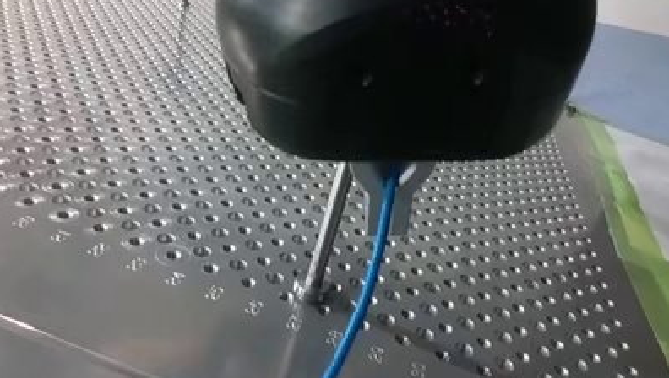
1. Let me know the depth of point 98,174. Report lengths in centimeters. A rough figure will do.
30 cm.
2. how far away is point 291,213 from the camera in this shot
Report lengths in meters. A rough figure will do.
0.32 m.
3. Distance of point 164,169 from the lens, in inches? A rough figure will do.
13 in.
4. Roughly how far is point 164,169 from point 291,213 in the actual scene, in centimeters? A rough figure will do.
9 cm.
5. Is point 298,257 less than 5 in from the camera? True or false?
False.
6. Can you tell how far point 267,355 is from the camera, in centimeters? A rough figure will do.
21 cm.
